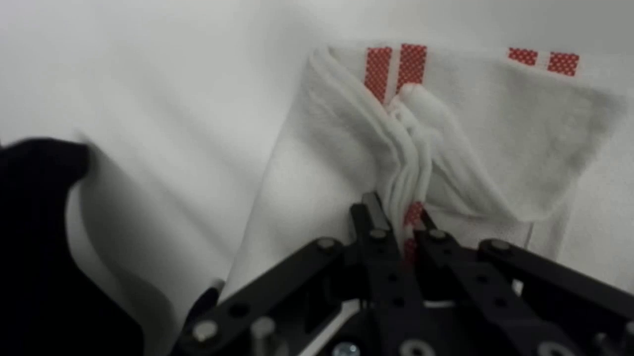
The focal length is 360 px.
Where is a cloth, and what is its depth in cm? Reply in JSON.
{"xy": [467, 131], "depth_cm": 15.9}
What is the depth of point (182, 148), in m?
0.196
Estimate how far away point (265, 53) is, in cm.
16.9
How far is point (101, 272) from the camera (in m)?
0.240
